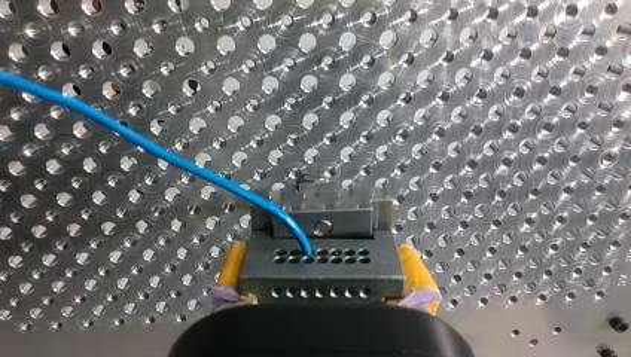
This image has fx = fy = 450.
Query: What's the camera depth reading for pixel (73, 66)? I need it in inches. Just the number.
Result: 8.7
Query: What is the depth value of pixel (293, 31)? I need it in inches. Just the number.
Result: 8.6
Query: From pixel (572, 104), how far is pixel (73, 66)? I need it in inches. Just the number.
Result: 10.2
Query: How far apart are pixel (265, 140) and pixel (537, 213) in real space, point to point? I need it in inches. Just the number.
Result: 6.6
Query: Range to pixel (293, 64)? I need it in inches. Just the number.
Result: 8.9
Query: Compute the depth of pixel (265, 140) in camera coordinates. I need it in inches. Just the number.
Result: 9.6
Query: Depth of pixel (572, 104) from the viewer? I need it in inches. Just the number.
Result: 9.5
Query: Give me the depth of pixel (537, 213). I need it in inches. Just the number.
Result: 10.6
